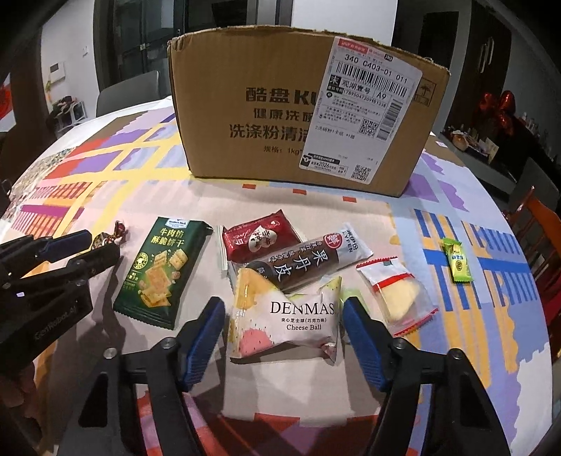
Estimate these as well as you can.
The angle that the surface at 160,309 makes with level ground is 18 degrees.
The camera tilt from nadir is 42 degrees.
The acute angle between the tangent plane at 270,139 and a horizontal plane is 87 degrees.
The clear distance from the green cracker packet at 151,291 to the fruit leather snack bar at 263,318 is 3.7 cm.
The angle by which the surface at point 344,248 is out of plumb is 57 degrees.
